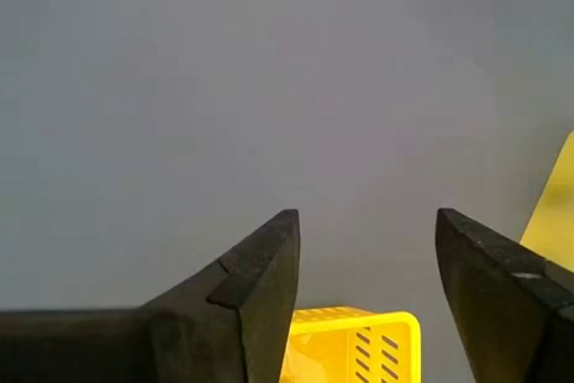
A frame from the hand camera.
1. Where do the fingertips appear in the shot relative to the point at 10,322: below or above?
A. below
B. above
B
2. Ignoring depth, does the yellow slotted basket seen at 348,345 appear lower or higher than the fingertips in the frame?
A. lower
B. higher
A
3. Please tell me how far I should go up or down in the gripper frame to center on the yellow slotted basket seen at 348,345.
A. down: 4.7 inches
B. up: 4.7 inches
A
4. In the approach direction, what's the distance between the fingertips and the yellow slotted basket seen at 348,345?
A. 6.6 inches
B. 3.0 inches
B
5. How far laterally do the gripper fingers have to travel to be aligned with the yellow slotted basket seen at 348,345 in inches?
left: 0.1 inches
